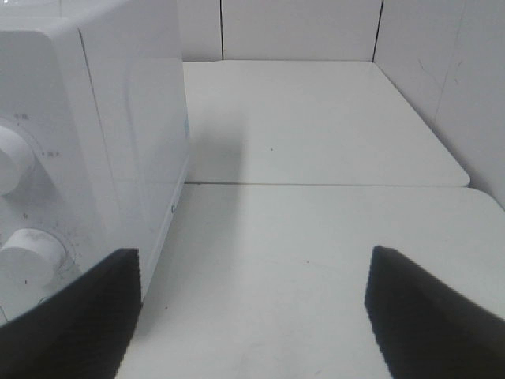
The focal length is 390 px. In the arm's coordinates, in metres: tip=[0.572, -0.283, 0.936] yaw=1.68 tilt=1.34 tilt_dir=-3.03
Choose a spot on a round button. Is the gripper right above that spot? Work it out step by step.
Round button: pixel (32, 256)
Where the gripper would land: below the picture
Gap right in the picture ≈ -0.132 m
Gap up in the picture ≈ 0.096 m
Picture right, in the arm's axes = (cos(yaw), sin(yaw)) = (cos(1.68), sin(1.68)) = (-0.109, 0.994)
Picture up, in the arm's axes = (-sin(yaw), cos(yaw)) = (-0.994, -0.109)
Move = gap right · picture right + gap up · picture up = -0.132 · (-0.109, 0.994) + 0.096 · (-0.994, -0.109) = (-0.081, -0.142) m
New position = tip + move = (0.572, -0.283) + (-0.081, -0.142) = (0.491, -0.425) m
Length of the move = √((-0.081)² + (-0.142)²) = 0.163 m
Lined up (within 0.02 m)? 0.163 ≥ 0.02, so no
